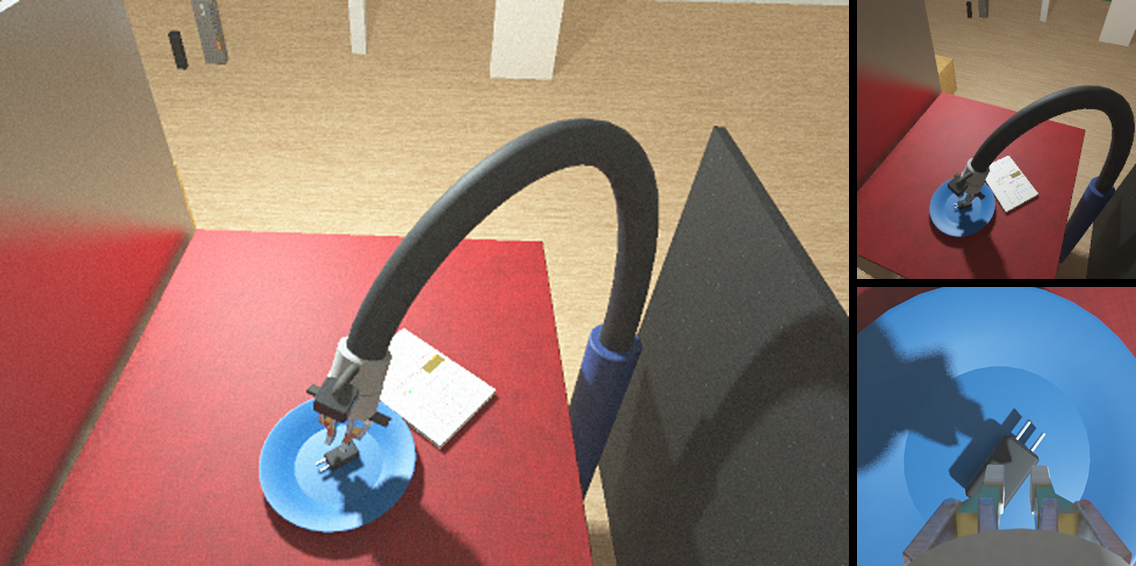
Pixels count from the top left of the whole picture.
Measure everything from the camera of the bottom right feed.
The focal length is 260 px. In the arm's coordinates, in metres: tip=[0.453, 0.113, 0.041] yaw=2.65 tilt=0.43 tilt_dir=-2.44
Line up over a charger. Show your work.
Charger: at (1012, 462)
Going straight down, the gripper lands at: (1011, 473)
Offset right in the image ≈ 0.001 m
Offset up in the image ≈ 0.006 m
Image right, in the arm's axes = (cos(yaw), sin(yaw)) = (cos(2.65), sin(2.65)) = (-0.882, 0.472)
Image up, in the arm's axes = (-sin(yaw), cos(yaw)) = (-0.472, -0.882)
Move = offset right × image right + offset up × image up = 0.001 × (-0.882, 0.472) + 0.006 × (-0.472, -0.882) = (-0.004, -0.005) m
Goal = tip + move = (0.453, 0.113) + (-0.004, -0.005) = (0.449, 0.108) m
Length of the move = √((-0.004)² + (-0.005)²) = 0.006 m
Lined up before the move (within 0.02 m)? 0.006 < 0.02, so yes
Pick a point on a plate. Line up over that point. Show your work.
Plate: at (978, 392)
Going straight down, the gripper lands at: (1011, 473)
Offset right in the image ≈ -0.020 m
Offset up in the image ≈ 0.053 m
Image right, in the arm's axes = (cos(yaw), sin(yaw)) = (cos(2.65), sin(2.65)) = (-0.882, 0.472)
Image up, in the arm's axes = (-sin(yaw), cos(yaw)) = (-0.472, -0.882)
Move = offset right × image right + offset up × image up = -0.020 × (-0.882, 0.472) + 0.053 × (-0.472, -0.882) = (-0.007, -0.056) m
Goal = tip + move = (0.453, 0.113) + (-0.007, -0.056) = (0.446, 0.057) m
Length of the move = √((-0.007)² + (-0.056)²) = 0.056 m
Lined up before the move (within 0.02 m)? 0.056 ≥ 0.02, so no
